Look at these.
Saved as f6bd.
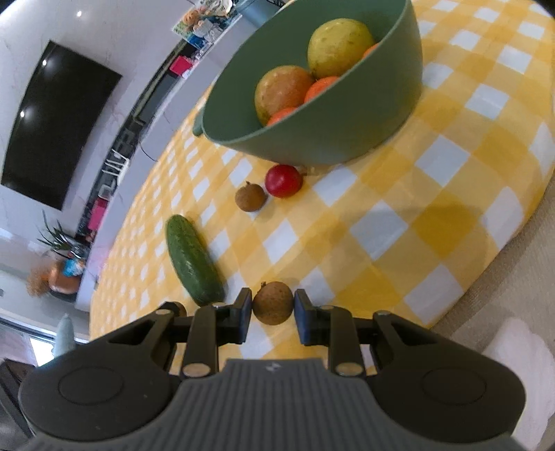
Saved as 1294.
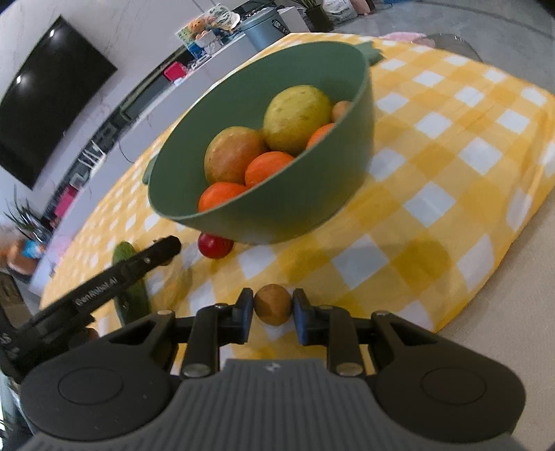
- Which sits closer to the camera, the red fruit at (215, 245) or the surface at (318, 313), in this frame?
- The surface at (318, 313)
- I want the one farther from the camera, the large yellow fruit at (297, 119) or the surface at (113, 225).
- The surface at (113, 225)
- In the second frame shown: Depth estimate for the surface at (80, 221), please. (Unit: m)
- About 1.625 m
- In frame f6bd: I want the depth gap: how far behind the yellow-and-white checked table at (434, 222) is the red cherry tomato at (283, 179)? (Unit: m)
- About 0.072 m
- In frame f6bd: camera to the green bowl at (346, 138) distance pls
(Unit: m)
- About 0.137 m
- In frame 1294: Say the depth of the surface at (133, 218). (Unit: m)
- About 0.391 m
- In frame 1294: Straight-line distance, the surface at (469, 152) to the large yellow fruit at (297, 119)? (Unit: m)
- About 0.140 m
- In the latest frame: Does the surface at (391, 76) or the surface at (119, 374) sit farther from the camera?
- The surface at (391, 76)
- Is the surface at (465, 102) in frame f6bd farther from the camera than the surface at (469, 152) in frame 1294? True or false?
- False
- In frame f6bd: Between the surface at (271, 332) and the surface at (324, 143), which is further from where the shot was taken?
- The surface at (271, 332)
